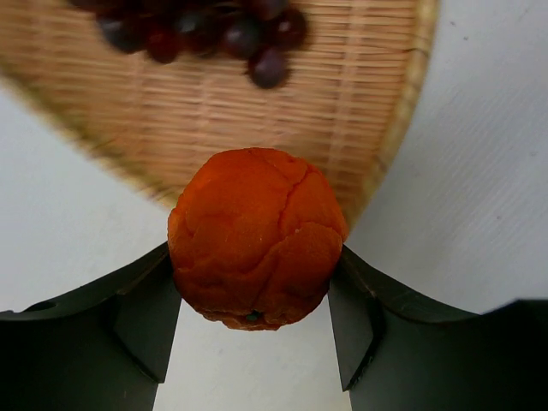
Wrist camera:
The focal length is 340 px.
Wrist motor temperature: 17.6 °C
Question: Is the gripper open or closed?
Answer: The gripper is partly open, with its two fingers apart on either side of a round orange object.

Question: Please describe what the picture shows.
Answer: The picture shows a wrinkled, round orange object between two dark gripper fingers, with a woven basket holding dark red grapes on a pale surface behind it.

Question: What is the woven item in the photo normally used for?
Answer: It is normally used for holding or serving food such as fruit.

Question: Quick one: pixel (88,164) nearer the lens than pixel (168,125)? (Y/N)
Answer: N

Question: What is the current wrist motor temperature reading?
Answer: 17.6 °C

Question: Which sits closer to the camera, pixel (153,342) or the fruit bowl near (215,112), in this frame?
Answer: pixel (153,342)

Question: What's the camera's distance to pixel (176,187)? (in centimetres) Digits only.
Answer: 18.9

